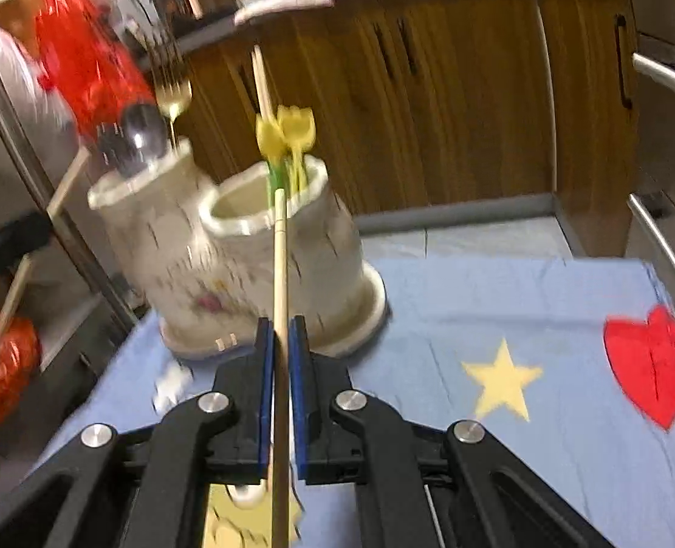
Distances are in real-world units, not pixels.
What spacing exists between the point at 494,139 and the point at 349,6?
531 mm

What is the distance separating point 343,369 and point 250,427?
3.1cm

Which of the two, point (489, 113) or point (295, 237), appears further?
point (489, 113)

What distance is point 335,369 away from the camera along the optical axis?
0.10 metres

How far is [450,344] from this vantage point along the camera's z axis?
0.771 feet

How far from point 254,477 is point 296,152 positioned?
197 millimetres

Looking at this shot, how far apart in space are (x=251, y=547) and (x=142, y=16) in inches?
57.67

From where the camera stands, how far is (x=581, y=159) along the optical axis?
2.354 ft

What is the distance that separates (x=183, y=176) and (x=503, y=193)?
3.449 ft

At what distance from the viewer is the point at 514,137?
36.37 inches

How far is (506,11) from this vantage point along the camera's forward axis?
0.70m

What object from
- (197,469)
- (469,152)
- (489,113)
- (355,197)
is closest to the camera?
(197,469)

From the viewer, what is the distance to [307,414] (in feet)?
0.26

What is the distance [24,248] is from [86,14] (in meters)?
0.94

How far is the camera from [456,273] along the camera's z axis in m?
0.28

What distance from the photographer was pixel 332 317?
235 mm

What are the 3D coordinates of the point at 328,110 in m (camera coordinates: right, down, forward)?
(-0.014, -0.457, 0.978)

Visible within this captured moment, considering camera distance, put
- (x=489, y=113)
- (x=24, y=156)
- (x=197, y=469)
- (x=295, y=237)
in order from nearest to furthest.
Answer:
(x=197, y=469), (x=295, y=237), (x=24, y=156), (x=489, y=113)

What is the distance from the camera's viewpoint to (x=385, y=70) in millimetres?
874

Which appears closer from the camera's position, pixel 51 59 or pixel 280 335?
pixel 280 335

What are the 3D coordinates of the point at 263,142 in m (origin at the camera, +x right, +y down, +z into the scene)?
(-0.045, -0.083, 0.223)

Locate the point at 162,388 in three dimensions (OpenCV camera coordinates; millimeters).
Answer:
(-136, 95, 266)

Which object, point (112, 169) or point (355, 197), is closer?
point (112, 169)
